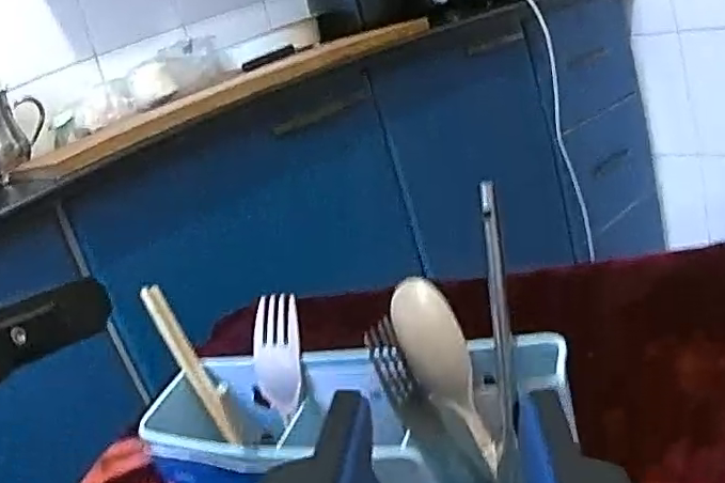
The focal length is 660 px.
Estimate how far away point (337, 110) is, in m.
0.885
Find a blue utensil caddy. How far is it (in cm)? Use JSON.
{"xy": [184, 443], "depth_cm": 25.8}
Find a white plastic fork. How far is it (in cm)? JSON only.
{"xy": [277, 358], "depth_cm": 30.2}
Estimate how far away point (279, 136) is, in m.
0.824
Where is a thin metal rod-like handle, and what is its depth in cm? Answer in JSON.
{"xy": [495, 292], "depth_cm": 26.5}
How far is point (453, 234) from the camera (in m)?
1.068
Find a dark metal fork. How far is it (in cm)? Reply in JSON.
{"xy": [402, 383], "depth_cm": 27.4}
